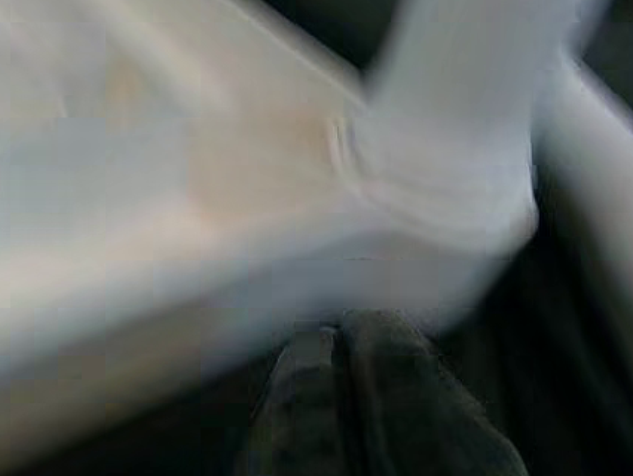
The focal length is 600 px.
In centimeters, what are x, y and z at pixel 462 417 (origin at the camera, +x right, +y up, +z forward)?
(1.6, -2.0, 6.5)

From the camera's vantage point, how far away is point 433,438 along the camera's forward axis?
61 millimetres

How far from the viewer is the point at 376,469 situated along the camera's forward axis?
0.196 feet

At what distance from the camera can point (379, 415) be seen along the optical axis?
0.06 meters

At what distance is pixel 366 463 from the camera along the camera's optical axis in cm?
6.1

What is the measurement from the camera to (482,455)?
6.0 cm

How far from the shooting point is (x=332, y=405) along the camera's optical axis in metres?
0.07

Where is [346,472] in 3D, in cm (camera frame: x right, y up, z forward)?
(0.3, -2.4, 6.0)

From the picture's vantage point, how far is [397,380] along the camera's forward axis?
69 mm

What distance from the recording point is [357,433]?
0.07 meters

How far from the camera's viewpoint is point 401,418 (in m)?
0.06
